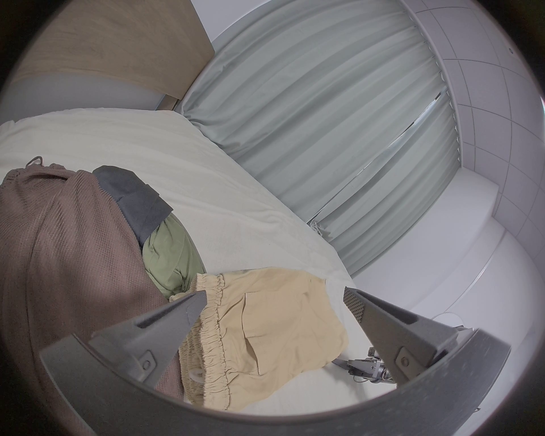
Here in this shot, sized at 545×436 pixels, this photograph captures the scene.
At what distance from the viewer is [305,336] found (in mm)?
255

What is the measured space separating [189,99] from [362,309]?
3.974 feet

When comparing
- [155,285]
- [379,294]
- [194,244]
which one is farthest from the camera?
[379,294]

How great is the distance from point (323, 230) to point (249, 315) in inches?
55.18

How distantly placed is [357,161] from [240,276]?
1345 mm

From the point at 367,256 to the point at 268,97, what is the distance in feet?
6.994

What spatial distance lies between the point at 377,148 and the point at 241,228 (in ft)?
4.526

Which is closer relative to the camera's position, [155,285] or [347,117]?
[155,285]

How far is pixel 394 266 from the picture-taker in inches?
63.10

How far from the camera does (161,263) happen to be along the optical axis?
15.9 cm

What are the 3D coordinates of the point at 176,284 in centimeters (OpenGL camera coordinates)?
(-12.7, -8.8, -16.3)

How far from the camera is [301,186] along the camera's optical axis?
121.7 cm

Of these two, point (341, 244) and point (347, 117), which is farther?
point (341, 244)

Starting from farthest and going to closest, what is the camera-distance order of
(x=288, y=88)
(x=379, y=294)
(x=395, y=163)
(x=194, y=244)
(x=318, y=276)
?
(x=379, y=294), (x=395, y=163), (x=288, y=88), (x=318, y=276), (x=194, y=244)

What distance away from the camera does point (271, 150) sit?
40.46 inches

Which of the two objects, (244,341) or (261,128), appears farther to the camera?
(261,128)

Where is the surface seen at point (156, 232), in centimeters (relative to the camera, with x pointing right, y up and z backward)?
(-16.4, -2.0, -17.6)

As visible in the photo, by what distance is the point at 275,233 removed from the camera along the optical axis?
0.623 metres

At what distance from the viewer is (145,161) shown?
0.276m

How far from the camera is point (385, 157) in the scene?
43.51 inches

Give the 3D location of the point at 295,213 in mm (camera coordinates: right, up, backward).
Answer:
(211, 38, -1363)

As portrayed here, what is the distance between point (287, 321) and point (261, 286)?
9.5 centimetres

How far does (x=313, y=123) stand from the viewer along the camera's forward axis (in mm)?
938
